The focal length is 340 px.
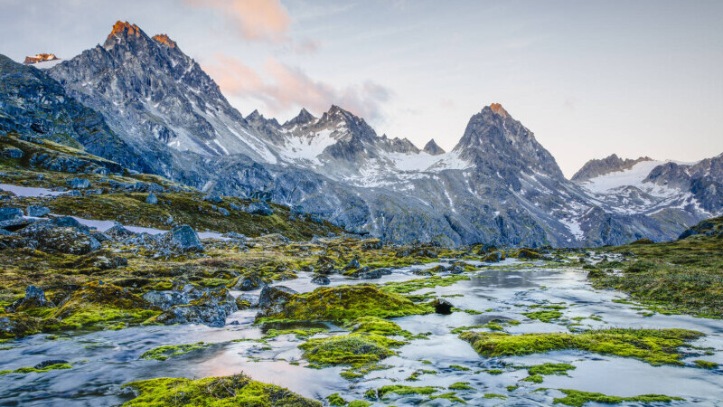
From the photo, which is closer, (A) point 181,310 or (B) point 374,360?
(B) point 374,360

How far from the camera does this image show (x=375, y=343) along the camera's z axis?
58.7 feet

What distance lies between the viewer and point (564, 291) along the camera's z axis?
37406 mm

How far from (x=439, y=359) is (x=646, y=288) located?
2961cm

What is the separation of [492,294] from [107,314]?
113ft

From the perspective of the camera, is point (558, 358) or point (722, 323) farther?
point (722, 323)

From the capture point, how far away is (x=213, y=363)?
15508 mm

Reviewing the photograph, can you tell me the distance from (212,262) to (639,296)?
49837mm

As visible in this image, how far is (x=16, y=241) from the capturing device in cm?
3925

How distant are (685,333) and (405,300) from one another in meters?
17.5

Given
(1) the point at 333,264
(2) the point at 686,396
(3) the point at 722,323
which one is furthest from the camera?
(1) the point at 333,264

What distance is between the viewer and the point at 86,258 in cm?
3909

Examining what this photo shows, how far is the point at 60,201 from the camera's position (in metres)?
70.2

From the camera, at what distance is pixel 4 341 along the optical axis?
17.2m

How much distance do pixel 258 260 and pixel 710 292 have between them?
52.9 meters

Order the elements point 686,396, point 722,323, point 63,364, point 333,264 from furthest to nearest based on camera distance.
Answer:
point 333,264, point 722,323, point 63,364, point 686,396

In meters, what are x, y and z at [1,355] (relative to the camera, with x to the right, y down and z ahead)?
(-16.22, 6.86, 15.39)

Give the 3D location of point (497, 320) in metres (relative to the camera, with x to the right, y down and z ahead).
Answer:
(9.41, 8.10, 23.64)

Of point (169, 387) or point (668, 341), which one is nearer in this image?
point (169, 387)

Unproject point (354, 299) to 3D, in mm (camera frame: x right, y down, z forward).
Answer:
(-551, 7825, 27781)

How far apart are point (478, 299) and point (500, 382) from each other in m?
21.4

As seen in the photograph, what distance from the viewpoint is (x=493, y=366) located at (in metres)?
14.9

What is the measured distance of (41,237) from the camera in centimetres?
4244
